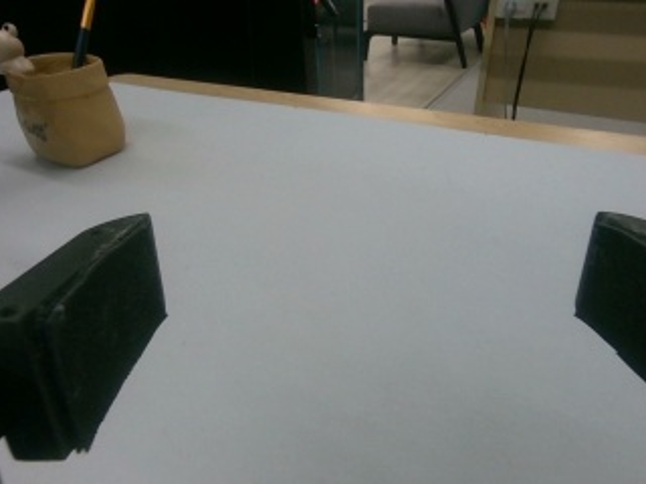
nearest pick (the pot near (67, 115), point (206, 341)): Point (206, 341)
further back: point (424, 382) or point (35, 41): Point (35, 41)
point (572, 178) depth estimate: 31.8 centimeters
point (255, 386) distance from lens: 18.9 centimeters
